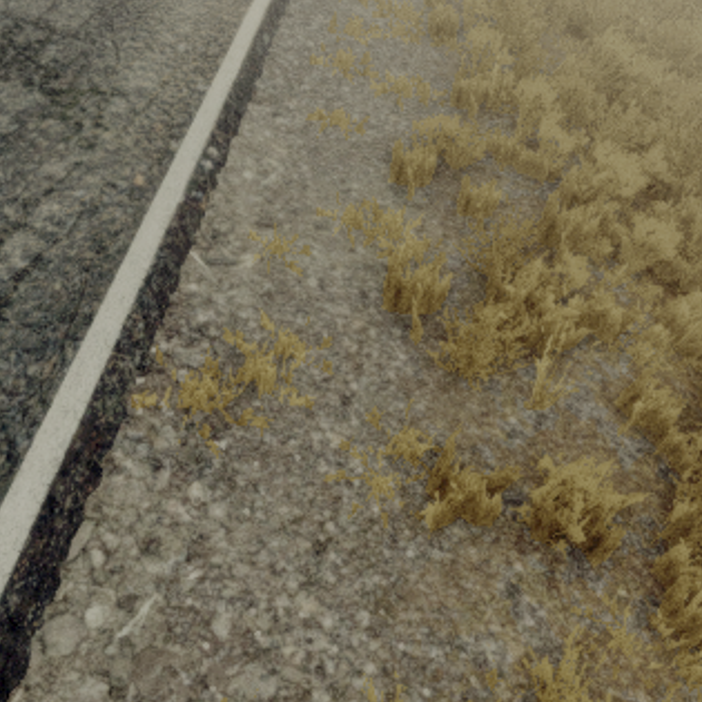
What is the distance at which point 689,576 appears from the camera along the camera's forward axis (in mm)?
3724

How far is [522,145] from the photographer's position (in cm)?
649

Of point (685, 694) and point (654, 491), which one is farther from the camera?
point (654, 491)

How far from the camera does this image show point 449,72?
25.9ft

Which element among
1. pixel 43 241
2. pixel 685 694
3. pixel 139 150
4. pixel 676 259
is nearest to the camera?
pixel 685 694

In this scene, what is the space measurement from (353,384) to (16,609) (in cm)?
218

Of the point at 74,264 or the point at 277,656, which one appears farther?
the point at 74,264

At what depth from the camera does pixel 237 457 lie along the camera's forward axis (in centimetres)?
389

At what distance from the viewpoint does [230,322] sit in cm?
458

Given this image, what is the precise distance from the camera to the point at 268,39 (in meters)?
7.52

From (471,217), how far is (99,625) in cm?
422

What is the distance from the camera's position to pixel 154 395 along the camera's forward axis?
3.92 metres

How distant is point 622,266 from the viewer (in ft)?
18.1

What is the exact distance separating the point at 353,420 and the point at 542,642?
1.54 metres

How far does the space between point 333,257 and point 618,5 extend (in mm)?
6742

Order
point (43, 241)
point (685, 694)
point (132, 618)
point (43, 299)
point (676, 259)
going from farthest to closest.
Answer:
1. point (676, 259)
2. point (43, 241)
3. point (43, 299)
4. point (685, 694)
5. point (132, 618)

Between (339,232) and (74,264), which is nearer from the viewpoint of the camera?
(74,264)

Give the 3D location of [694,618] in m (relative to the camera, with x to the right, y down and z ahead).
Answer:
(1.69, 1.31, 3.57)

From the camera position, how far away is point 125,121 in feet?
18.6

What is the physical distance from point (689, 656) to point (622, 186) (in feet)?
13.0

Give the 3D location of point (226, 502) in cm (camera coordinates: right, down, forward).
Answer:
(-65, 78, 369)

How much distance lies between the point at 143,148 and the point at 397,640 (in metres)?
4.06

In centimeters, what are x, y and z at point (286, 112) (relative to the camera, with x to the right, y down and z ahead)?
(-61, -224, 662)
